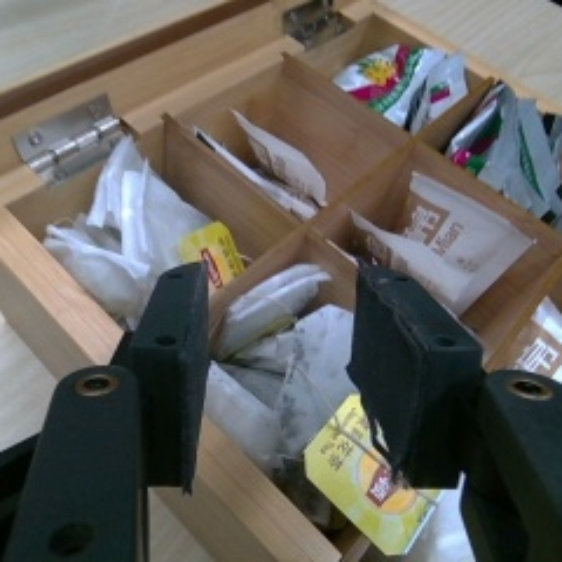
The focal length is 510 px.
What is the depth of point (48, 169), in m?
0.171
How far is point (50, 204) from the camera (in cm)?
17.0
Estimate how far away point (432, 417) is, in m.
0.077
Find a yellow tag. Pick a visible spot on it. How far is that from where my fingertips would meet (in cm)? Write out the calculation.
Where the fingertips would meet: pixel (284, 314), depth: about 11.4 cm
Yellow tag: pixel (354, 469), depth: about 12.4 cm
Forward = object depth - fingertip depth = 12.4 - 11.4 = 1.0 cm
Right of the fingertips: about 1.8 cm
Down from the fingertips: about 3.8 cm
Distance = sqrt(forward^2 + right^2 + down^2) = sqrt(1.0^2 + 1.8^2 + 3.8^2) = 4.3 cm
